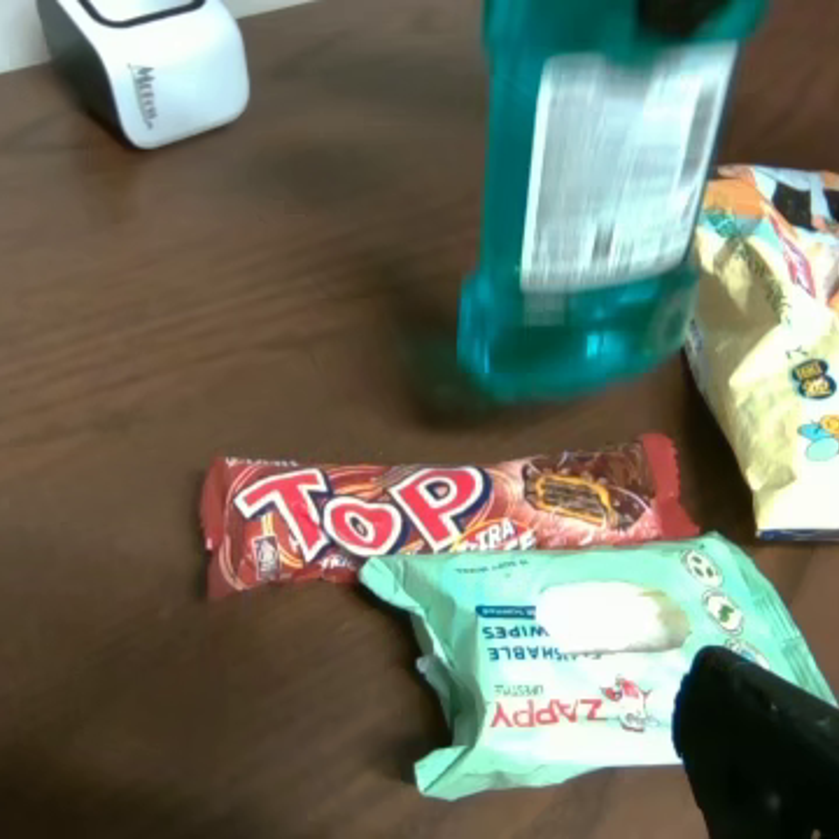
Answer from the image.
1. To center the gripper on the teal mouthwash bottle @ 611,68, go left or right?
Right.
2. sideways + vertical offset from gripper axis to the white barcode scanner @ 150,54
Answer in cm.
Left by 8.9 centimeters; up by 7.1 centimeters.
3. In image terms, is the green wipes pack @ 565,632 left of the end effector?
No.
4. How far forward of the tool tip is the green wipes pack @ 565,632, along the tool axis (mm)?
92 millimeters.
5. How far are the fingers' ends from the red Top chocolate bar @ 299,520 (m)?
0.162 meters.
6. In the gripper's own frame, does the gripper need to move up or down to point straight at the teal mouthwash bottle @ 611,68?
Up.
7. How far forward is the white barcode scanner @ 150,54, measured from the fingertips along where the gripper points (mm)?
387 millimeters.
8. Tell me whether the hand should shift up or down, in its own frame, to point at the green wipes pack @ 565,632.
Down.
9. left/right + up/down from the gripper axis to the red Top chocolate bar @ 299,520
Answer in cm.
Left by 0.4 centimeters; down by 7.1 centimeters.
